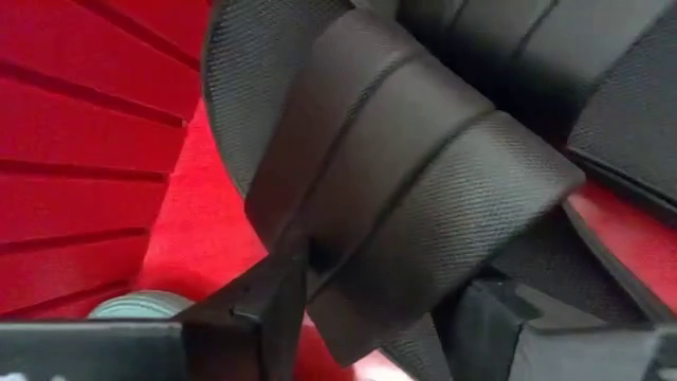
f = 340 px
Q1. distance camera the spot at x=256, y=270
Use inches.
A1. ~3.1 in

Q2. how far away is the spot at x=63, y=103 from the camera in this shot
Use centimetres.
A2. ~11.6 cm

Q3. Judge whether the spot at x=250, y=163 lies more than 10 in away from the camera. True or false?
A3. false

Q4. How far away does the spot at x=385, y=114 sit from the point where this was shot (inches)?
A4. ~3.2 in

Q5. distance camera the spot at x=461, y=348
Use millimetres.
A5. ~80 mm

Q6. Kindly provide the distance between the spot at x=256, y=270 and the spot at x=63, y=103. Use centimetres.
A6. ~9.8 cm

